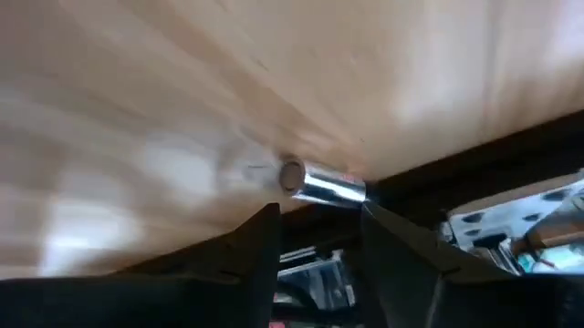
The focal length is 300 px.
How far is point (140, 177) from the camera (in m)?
0.101
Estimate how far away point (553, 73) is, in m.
0.088
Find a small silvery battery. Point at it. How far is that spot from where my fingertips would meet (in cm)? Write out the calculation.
Where the fingertips would meet: at (326, 214), depth ≈ 10.9 cm
Small silvery battery: at (321, 185), depth ≈ 11.4 cm
Forward = object depth - fingertip depth = 11.4 - 10.9 = 0.5 cm
Right of the fingertips ≈ -0.2 cm
Down from the fingertips ≈ -1.0 cm
Distance = √(forward² + right² + down²) = √(0.5² + (-0.2)² + (-1.0)²) = 1.1 cm
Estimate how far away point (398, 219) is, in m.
0.090
